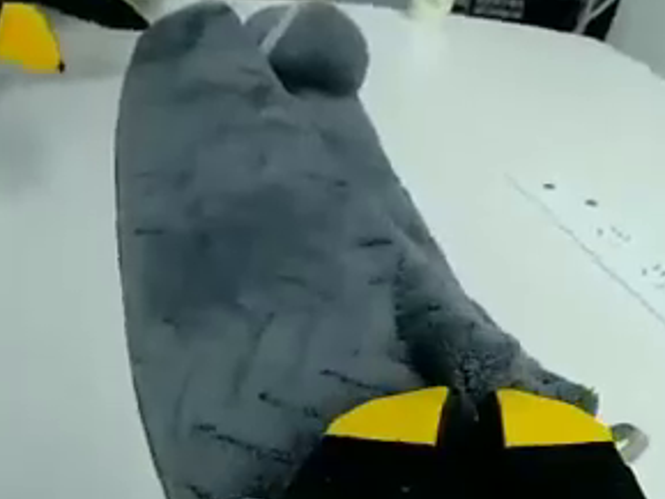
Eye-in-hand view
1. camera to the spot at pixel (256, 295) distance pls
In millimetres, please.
approx. 155 millimetres
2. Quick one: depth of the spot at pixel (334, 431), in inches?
approx. 3.7 inches
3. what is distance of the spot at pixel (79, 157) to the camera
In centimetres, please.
approx. 26.5 centimetres
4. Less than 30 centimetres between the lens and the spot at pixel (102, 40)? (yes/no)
no
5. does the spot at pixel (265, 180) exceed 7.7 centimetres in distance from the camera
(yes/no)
yes
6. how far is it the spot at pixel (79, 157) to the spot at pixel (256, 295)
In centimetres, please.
approx. 18.2 centimetres
